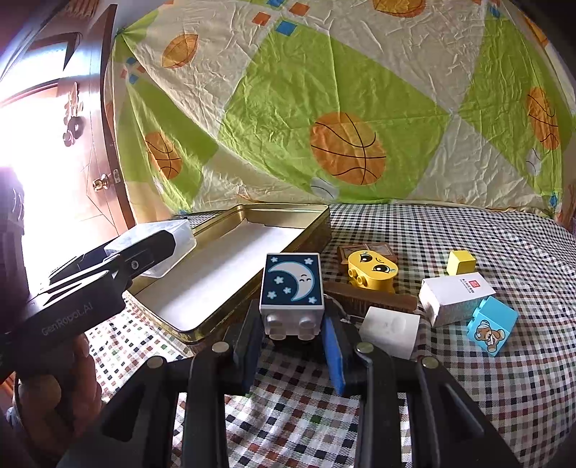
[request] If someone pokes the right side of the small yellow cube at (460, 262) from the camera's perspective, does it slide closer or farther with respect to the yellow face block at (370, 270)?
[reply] closer
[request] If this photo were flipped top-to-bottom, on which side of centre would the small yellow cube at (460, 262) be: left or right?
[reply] right
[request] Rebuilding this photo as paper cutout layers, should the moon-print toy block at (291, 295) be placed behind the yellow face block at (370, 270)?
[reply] no
